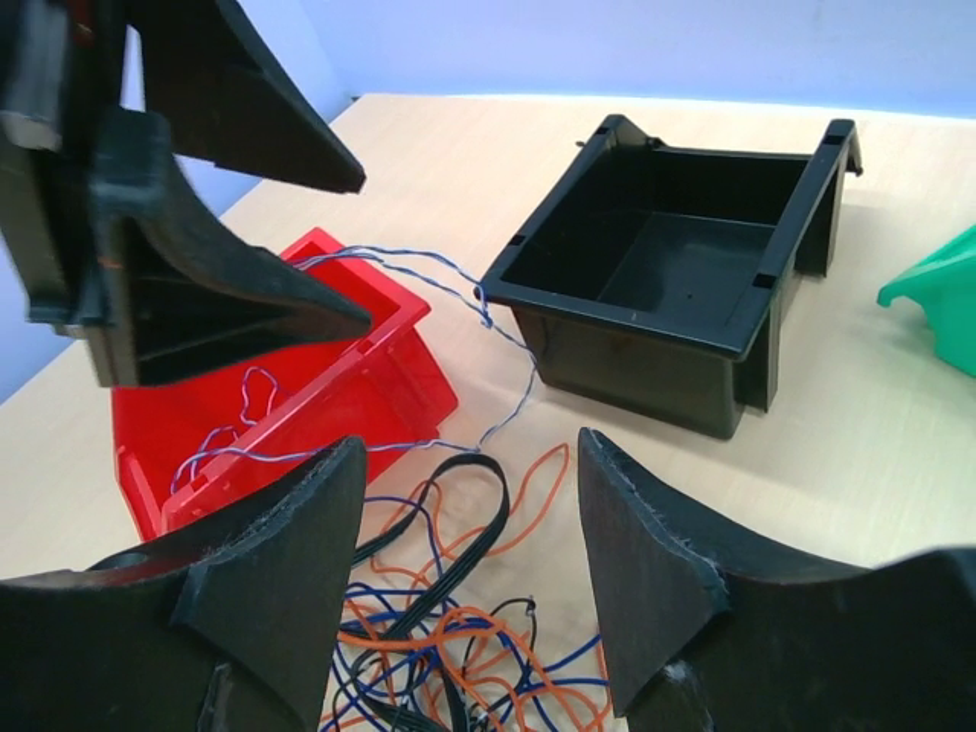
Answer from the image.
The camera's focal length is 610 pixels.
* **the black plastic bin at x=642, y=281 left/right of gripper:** Right
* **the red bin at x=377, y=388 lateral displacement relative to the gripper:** Left: 4.7 centimeters
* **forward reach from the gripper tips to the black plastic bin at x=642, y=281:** 17.9 centimeters
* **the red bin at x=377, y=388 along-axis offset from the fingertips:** 9.3 centimeters
